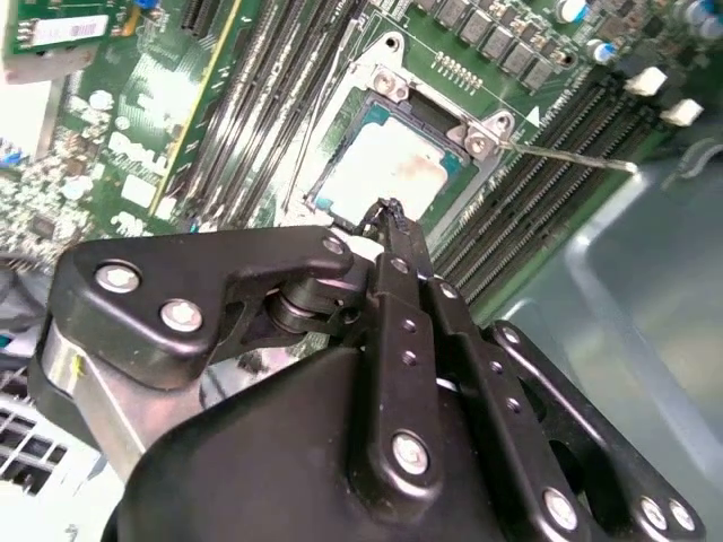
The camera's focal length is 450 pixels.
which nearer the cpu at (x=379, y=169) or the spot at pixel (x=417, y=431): spot at pixel (x=417, y=431)
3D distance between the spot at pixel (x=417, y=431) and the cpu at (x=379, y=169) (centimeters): 14.1
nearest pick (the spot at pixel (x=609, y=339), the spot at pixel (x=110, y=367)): spot at pixel (x=110, y=367)
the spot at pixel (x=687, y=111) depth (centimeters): 16.7
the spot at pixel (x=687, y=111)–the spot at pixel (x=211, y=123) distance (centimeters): 18.7
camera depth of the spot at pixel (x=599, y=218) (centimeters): 20.8
